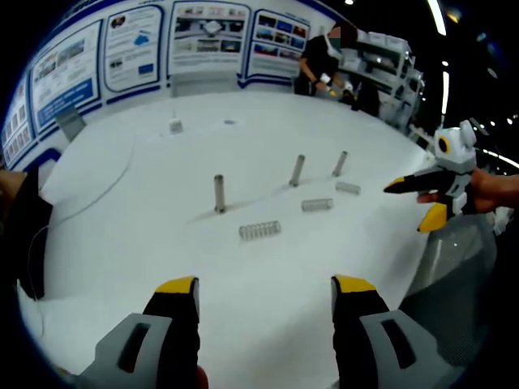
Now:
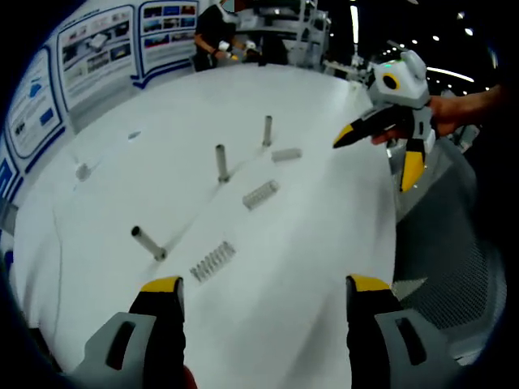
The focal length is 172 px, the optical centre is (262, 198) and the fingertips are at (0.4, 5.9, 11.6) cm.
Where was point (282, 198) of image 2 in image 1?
[331, 216]
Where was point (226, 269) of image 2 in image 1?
[267, 241]
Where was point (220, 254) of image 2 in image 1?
[267, 228]
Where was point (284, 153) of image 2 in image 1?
[346, 186]
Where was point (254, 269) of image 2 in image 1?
[287, 250]
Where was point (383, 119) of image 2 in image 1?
[431, 180]
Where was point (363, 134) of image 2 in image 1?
[411, 189]
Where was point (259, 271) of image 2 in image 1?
[290, 253]
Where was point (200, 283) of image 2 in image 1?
[243, 240]
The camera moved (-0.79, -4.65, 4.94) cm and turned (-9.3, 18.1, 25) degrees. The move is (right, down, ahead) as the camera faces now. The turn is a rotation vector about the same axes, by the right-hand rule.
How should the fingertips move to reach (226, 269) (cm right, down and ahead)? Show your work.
Match in image 1: (267, 241)
Lens distortion: too large to triangulate
Depth by eye ≈ 16.7 cm
Right of the camera ≈ -3.8 cm
Down from the camera ≈ 7.5 cm
Offset = (right, down, depth) - fingertips = (-3.8, 7.5, 16.7) - (0.4, 5.9, 11.6) = (-4.2, 1.6, 5.1) cm
If I closed now, would that point be between the fingertips? no
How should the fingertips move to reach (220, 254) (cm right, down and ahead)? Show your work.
Match in image 1: (267, 228)
Lens distortion: too large to triangulate
Depth by eye ≈ 17.5 cm
Right of the camera ≈ -4.6 cm
Down from the camera ≈ 6.1 cm
Offset = (right, down, depth) - fingertips = (-4.6, 6.1, 17.5) - (0.4, 5.9, 11.6) = (-5.0, 0.2, 5.9) cm
If I closed now, would that point be between the fingertips? no
